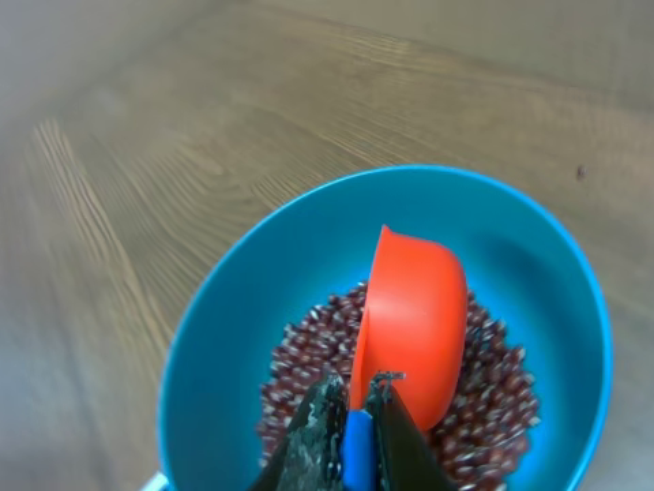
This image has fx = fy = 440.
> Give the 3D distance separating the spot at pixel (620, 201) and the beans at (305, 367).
Approx. 225 millimeters
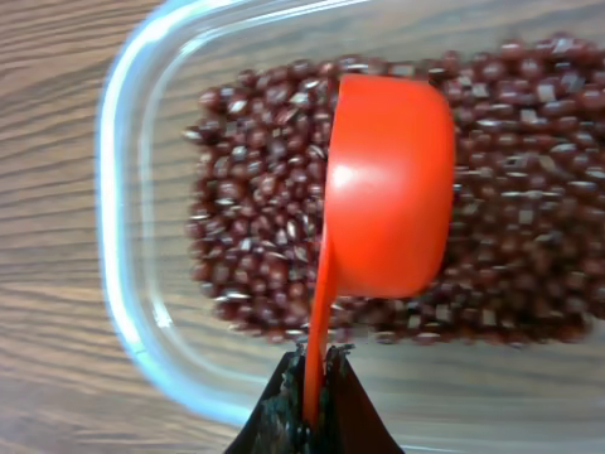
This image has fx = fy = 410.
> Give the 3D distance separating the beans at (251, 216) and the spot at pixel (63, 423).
Approx. 178 millimeters
